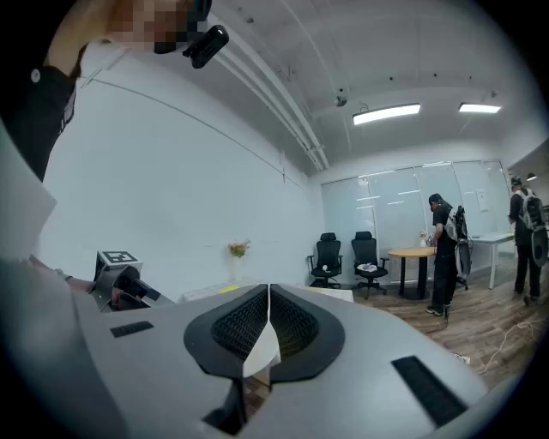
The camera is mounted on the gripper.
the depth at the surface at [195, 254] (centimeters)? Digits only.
85.4
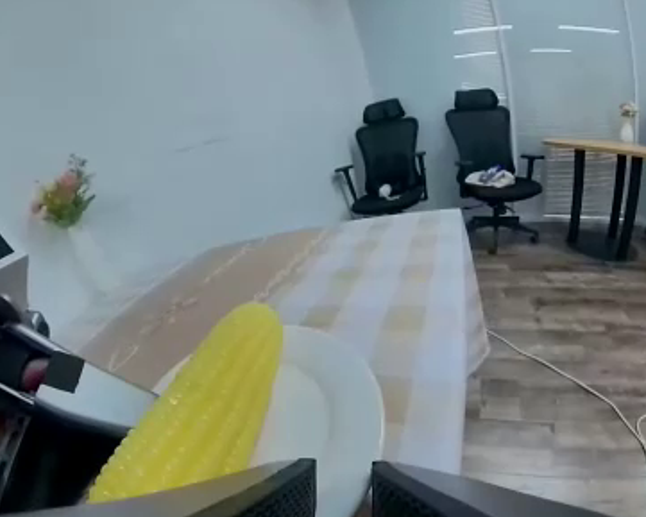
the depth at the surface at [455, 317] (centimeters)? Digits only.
17.3
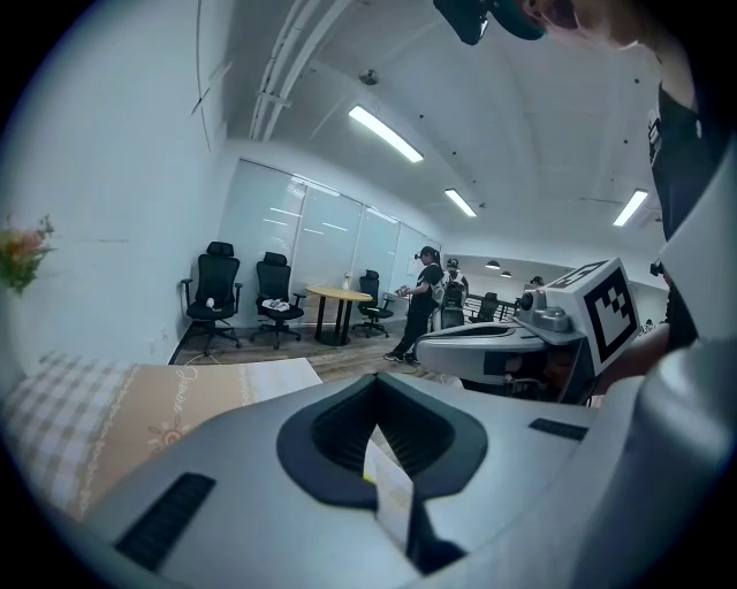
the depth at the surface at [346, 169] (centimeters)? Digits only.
281.3
